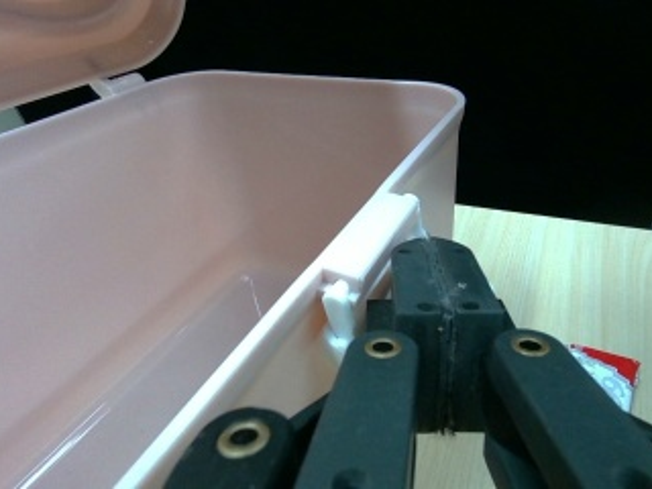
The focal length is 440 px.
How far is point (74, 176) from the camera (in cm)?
18.9
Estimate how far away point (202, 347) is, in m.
0.238
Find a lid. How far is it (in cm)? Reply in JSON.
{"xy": [41, 45], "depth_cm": 17.6}
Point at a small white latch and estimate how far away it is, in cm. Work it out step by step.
Position in the image: (386, 225)
Edges: (332, 244), (384, 281)
Size in the image = √((384 - 332)² + (281 - 244)²) = 64 px
Real size ≈ 1.3 cm
Distance from the camera = focal length × real size / size in the image = 440 × 1.3 / 64 = 8.9 cm
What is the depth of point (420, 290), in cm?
8.1
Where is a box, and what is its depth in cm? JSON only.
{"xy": [188, 214], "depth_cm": 24.8}
